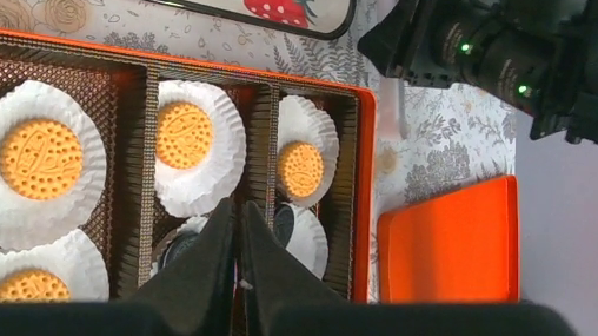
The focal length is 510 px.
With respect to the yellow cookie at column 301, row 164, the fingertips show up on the left side of the frame.
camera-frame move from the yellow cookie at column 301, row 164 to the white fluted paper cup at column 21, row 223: 0.18 meters to the left, 0.03 meters down and 0.14 meters back
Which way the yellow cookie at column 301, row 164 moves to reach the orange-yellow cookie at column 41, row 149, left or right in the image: left.
